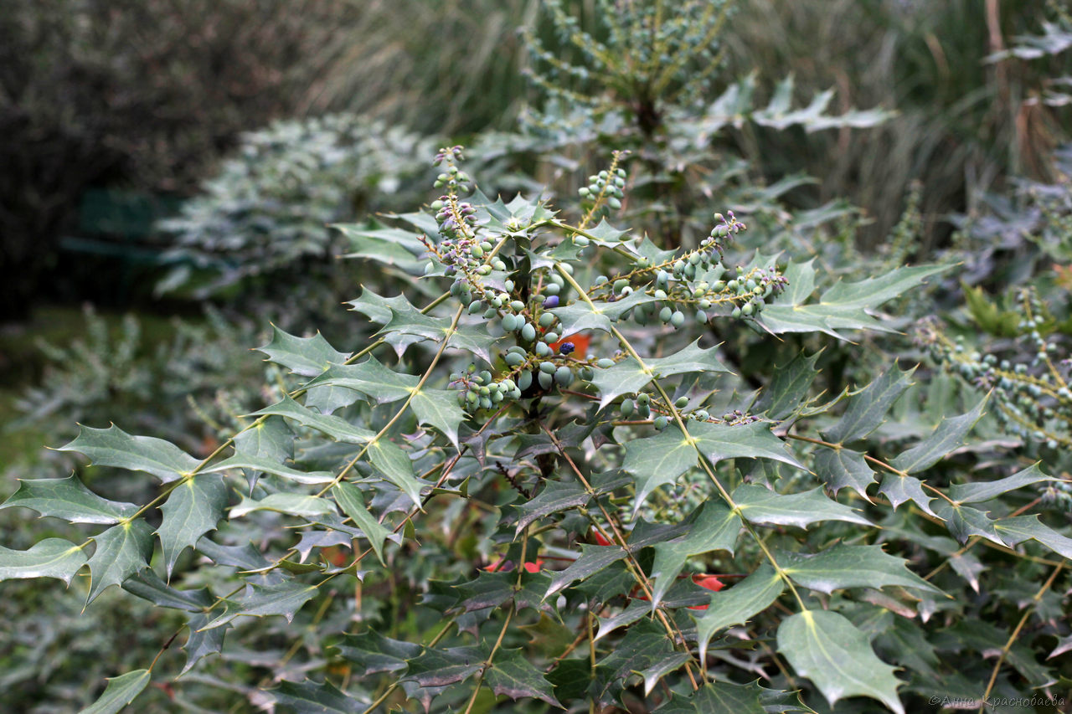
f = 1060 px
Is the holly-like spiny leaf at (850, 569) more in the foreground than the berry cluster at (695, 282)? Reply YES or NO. YES.
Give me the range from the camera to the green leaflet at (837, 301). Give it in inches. Maybe 24.6 in.
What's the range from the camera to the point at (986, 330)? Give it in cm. The camera is 85.1 cm from the point at (986, 330).
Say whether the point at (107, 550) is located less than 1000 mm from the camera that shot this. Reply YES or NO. YES.
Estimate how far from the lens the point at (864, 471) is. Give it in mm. Roughly 562 mm from the viewpoint.
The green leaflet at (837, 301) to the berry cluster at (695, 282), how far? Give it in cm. Around 10.8 cm, point to point.
